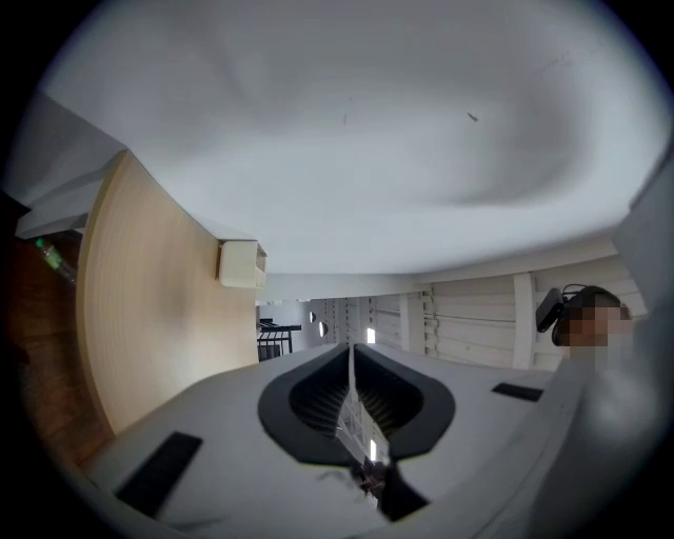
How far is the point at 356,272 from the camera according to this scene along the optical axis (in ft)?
4.847

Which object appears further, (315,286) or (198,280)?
(315,286)

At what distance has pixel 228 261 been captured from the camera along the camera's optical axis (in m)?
0.420

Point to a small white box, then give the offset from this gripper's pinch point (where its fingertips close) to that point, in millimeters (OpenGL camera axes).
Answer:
(240, 263), offset (-312, 69, -322)

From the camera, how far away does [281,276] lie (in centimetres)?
144.8

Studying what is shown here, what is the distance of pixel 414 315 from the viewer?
2.156m

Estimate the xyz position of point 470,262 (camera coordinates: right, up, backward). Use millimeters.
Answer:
(1000, 49, -1052)

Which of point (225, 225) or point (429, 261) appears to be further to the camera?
point (429, 261)

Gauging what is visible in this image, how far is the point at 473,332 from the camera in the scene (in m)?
1.453

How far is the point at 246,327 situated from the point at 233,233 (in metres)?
0.587

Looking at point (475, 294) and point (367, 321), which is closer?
point (475, 294)

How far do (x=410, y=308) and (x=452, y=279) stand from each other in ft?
2.943

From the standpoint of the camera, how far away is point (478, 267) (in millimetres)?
1129

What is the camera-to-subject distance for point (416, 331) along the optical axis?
212.8 centimetres

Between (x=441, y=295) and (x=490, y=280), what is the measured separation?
69.0 centimetres

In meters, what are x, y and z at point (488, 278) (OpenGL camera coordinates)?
(1.523, -0.099, -1.324)

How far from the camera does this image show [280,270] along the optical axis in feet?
3.913

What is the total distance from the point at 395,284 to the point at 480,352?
1.288 metres
